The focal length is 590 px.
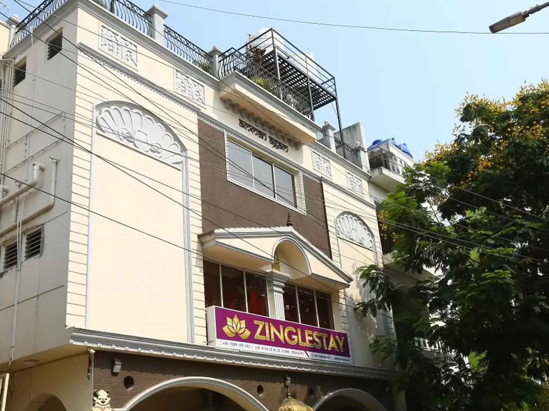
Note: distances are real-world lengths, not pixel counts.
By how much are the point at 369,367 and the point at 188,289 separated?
7.14 m

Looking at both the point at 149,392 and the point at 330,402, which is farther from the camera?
the point at 330,402

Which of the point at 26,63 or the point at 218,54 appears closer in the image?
the point at 26,63

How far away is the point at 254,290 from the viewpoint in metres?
15.1

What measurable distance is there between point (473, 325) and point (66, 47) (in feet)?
38.1

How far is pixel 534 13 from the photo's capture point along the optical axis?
9.10m

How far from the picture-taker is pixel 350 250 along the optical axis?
19315 millimetres

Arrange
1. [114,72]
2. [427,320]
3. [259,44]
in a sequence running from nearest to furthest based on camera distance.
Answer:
[114,72] → [427,320] → [259,44]

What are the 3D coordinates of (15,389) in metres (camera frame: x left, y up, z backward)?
(5.22, -3.72, -11.62)

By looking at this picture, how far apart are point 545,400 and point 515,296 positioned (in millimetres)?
14001

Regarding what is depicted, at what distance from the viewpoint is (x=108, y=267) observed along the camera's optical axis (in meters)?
11.3

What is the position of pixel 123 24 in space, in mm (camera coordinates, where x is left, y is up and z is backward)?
(3494, 4167, -13868)

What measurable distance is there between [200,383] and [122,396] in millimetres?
2009

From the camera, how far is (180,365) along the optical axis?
1183 cm

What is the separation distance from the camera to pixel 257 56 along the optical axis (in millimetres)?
19418

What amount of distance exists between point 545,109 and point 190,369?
493 inches

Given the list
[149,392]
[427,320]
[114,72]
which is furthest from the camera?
[427,320]

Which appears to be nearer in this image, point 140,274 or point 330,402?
point 140,274

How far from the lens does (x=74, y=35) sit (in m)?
12.9

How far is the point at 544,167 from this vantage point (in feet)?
53.7

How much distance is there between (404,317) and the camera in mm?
17266

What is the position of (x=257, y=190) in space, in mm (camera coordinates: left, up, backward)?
(476, 408, -16284)

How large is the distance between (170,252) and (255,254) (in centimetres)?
244
